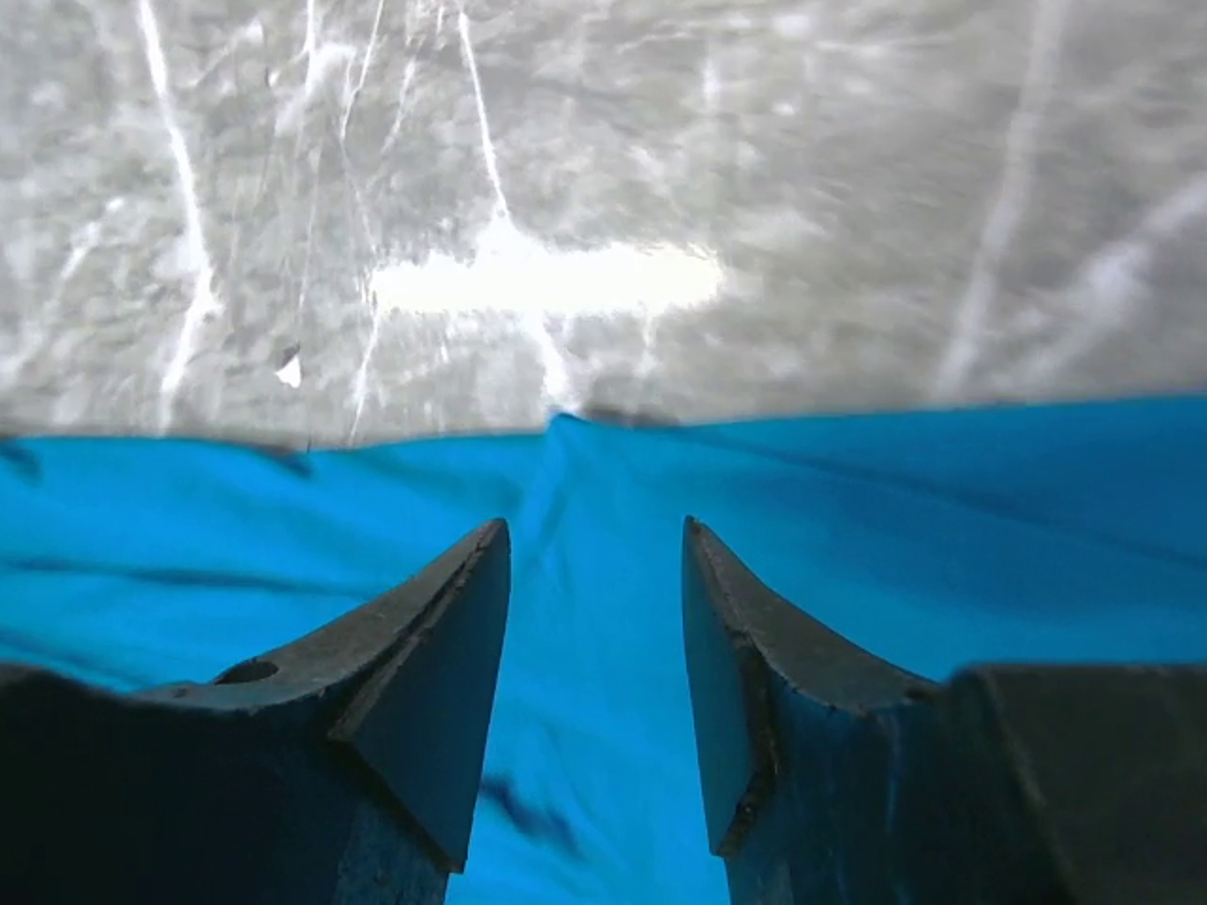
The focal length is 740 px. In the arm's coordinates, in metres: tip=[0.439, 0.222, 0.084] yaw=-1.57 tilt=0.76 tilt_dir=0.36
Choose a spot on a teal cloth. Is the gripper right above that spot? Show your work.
Teal cloth: pixel (953, 538)
Going straight down, the gripper lands at: (669, 479)
Offset right in the image ≈ 0.073 m
Offset up in the image ≈ -0.011 m
Image right, in the arm's axes = (cos(yaw), sin(yaw)) = (cos(-1.57), sin(-1.57)) = (0.001, -1.000)
Image up, in the arm's axes = (-sin(yaw), cos(yaw)) = (1.000, 0.001)
Move = offset right × image right + offset up × image up = 0.073 × (0.001, -1.000) + (-0.011) × (1.000, 0.001) = (-0.011, -0.073) m
Goal = tip + move = (0.439, 0.222) + (-0.011, -0.073) = (0.428, 0.149) m
Length of the move = √((-0.011)² + (-0.073)²) = 0.074 m
Lined up (within 0.02 m)? 0.074 ≥ 0.02, so no
